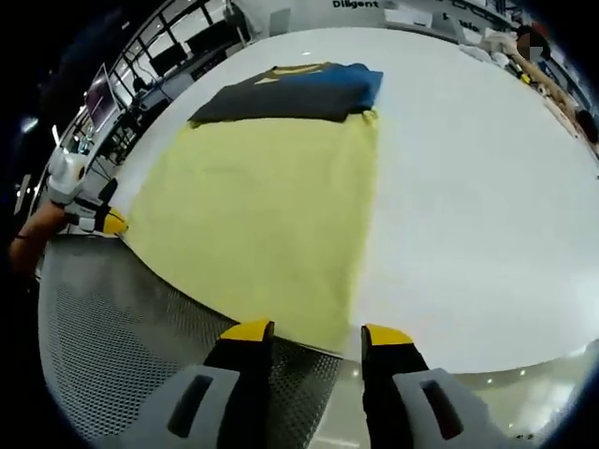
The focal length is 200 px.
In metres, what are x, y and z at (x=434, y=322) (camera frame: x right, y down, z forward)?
(0.087, 0.062, 0.108)

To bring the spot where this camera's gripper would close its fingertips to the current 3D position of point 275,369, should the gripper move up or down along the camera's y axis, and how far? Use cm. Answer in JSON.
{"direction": "down", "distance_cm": 4.5}

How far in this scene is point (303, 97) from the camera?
0.759ft

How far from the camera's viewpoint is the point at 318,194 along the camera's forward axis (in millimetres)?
166

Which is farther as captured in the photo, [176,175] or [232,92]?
[232,92]

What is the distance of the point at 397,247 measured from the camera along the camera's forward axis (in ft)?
0.445

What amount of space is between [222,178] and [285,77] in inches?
9.66

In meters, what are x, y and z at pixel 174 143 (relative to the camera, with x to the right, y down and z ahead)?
(-0.241, -0.162, 0.265)

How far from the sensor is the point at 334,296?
12.9 centimetres

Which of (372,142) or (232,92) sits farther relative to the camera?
(232,92)

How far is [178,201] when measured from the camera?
8.16 inches

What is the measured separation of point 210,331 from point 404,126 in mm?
287

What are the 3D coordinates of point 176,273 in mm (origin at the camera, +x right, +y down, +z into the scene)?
(-135, 40, 164)

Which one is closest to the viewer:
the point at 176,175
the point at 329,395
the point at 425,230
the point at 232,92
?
the point at 329,395

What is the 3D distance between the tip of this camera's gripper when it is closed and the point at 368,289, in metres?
0.034

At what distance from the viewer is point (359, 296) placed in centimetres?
12.8

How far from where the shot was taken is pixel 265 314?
0.433 ft

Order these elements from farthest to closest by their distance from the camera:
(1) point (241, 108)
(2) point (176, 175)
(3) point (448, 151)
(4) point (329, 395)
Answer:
(1) point (241, 108) > (2) point (176, 175) > (3) point (448, 151) > (4) point (329, 395)

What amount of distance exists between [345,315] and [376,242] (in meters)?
0.057

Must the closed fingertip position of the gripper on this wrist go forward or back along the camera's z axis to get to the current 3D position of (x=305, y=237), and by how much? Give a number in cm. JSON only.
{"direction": "forward", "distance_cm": 2.4}

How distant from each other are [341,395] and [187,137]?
397 mm

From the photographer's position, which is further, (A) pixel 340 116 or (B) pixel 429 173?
(A) pixel 340 116

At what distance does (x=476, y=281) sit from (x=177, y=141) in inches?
17.51

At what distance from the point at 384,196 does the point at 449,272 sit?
0.081 m

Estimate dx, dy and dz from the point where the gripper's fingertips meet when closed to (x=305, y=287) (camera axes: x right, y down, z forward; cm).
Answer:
(-1.4, -1.8, 0.8)

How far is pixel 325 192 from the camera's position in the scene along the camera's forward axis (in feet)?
0.542

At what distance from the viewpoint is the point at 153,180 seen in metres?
0.248
